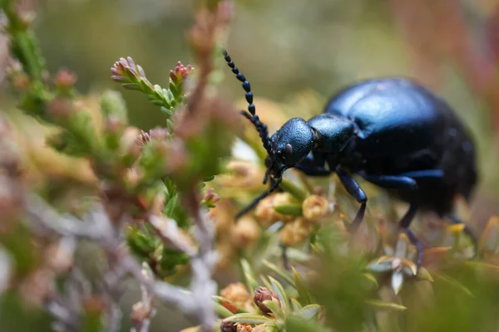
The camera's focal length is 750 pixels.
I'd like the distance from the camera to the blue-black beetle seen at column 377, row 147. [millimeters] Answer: Its depth is about 66mm.
